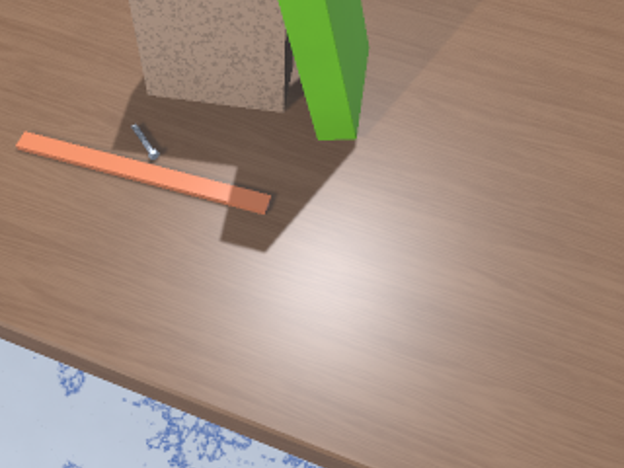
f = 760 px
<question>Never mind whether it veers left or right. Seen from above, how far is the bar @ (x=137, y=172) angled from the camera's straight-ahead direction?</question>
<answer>78 deg.</answer>
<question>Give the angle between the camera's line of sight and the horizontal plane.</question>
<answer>58 deg.</answer>
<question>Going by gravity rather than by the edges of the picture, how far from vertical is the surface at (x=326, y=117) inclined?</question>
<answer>0 deg.</answer>
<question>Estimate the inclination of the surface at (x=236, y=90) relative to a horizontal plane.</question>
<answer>90 deg.</answer>
